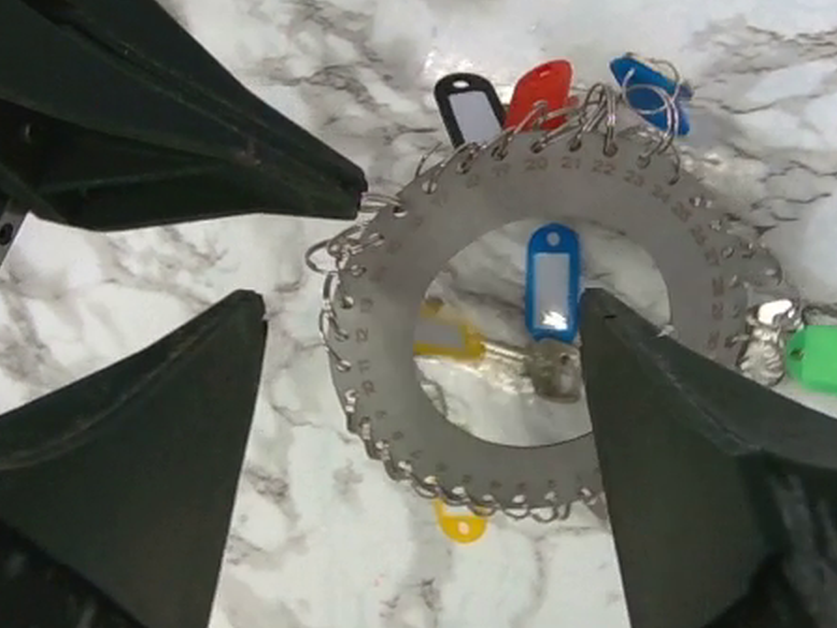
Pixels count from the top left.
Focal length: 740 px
(1) If you swept your gaze across the photo from one side edge to the other, which edge, right or left, should you start from to reach the round metal plate @ (552, 185) as late as possible?
Solution: left
(2) Turning the picture 90 degrees anticlockwise into portrait, which half would hold the blue tag @ (552, 253), the bottom or top?
Solution: top
